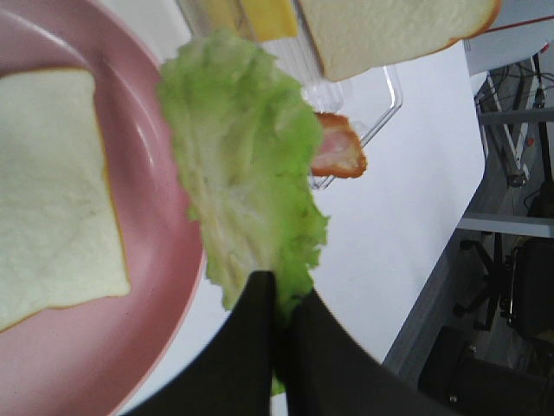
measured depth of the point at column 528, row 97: 281.4cm.
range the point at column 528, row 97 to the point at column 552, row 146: 68.1cm.
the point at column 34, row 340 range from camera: 19.4cm.
